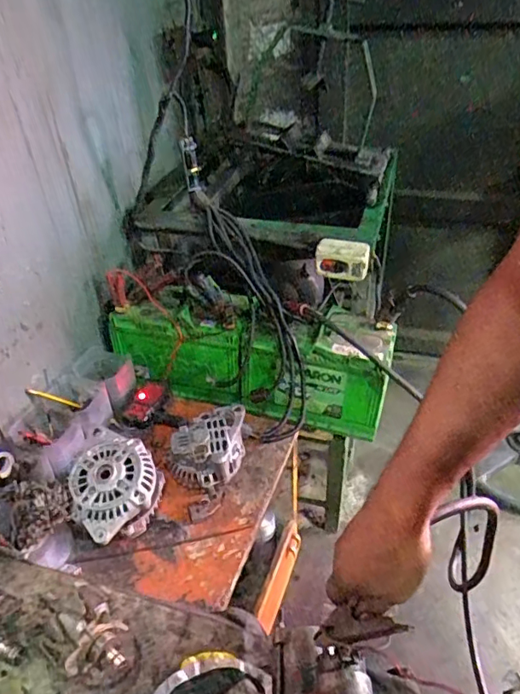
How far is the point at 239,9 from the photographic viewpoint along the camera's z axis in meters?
1.380

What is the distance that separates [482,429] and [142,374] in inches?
35.43

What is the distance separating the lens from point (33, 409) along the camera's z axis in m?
1.000

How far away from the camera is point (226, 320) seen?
3.526 feet

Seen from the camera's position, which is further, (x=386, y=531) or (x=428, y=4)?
(x=428, y=4)

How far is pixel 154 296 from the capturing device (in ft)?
3.860

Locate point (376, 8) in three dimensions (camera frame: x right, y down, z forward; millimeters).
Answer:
(268, -779, 1190)

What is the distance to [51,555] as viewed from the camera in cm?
82.1

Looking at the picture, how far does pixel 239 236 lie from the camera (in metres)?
1.093

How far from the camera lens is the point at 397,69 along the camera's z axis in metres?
1.216

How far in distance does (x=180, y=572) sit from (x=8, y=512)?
0.909 feet

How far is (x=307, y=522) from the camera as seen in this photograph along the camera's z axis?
1.399m

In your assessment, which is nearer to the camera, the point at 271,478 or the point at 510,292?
the point at 510,292

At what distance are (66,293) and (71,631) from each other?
2.155 ft

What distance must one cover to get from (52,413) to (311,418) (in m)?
0.520

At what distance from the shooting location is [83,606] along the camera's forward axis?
619 mm

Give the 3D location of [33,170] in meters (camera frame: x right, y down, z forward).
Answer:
(-0.439, -0.343, 1.002)

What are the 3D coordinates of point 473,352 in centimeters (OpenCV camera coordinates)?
(17.8, 0.5, 43.0)

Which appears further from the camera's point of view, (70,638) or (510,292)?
(70,638)

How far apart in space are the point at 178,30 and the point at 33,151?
23.62 inches

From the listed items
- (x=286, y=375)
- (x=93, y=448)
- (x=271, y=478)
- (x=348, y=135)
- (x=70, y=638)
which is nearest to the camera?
(x=70, y=638)

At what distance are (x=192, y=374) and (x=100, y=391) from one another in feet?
0.677

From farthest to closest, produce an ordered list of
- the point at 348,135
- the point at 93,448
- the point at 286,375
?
1. the point at 348,135
2. the point at 286,375
3. the point at 93,448
